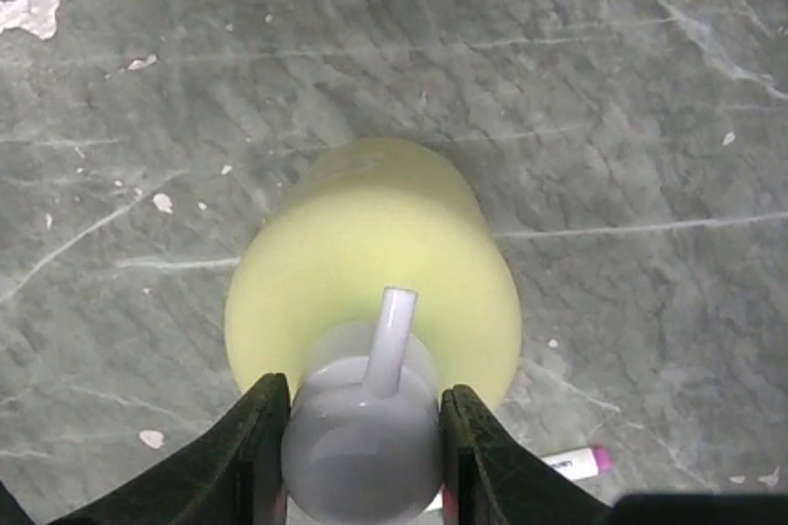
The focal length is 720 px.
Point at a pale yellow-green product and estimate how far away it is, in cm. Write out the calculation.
Position in the image: (381, 213)
Edges: (243, 259), (511, 277)
Apparent span = √((511 − 243)² + (277 − 259)²) = 269 px
True span ≈ 6.6 cm
Distance from the camera = focal length × true span / apparent span = 720 × 6.6 / 269 = 17.7 cm
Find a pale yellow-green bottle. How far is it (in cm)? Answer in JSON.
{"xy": [377, 253], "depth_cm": 16.5}
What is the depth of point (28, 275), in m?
0.291
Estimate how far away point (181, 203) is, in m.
0.284
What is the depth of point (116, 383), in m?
0.309
